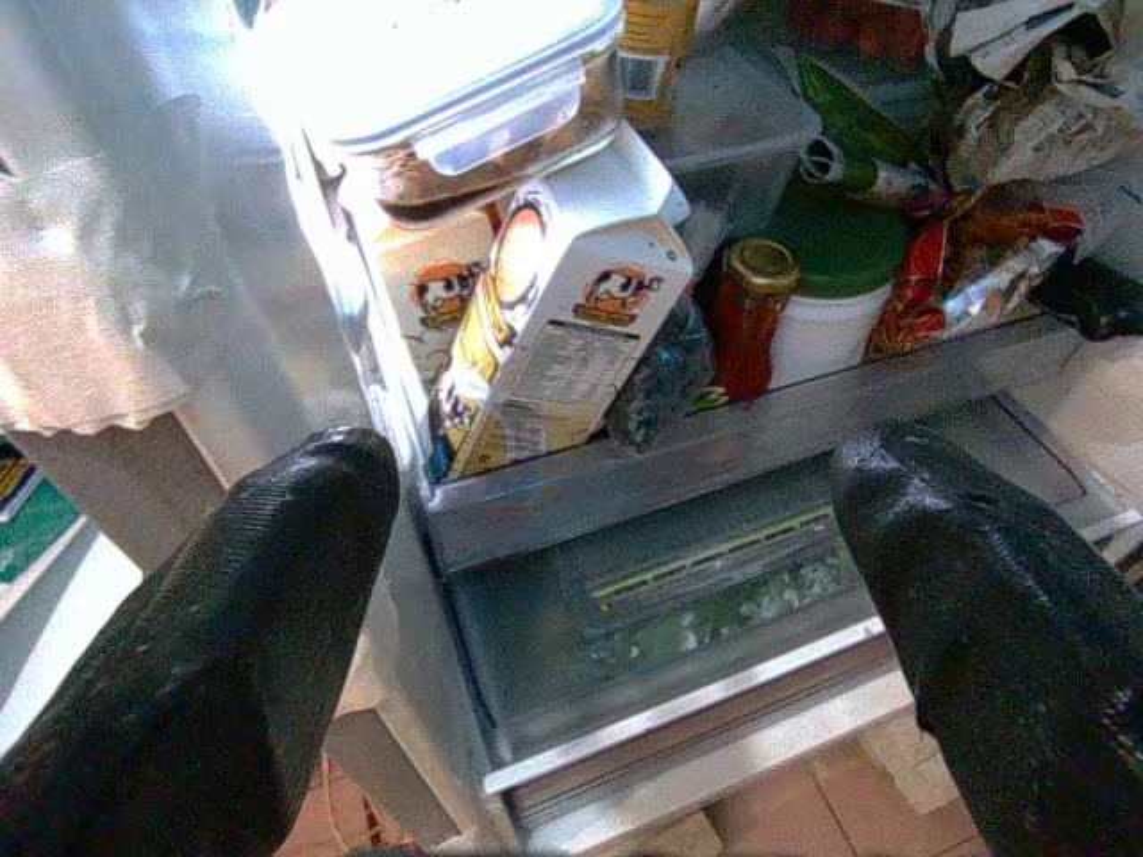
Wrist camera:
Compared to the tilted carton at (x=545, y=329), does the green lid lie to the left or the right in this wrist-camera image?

Right

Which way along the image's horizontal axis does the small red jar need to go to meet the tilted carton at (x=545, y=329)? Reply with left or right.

Left

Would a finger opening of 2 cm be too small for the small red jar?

Yes

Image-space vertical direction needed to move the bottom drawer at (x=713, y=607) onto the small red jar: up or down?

Up

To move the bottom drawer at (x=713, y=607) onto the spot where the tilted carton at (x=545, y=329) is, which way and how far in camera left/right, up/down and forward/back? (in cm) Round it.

Left: 10 cm, up: 16 cm and back: 15 cm

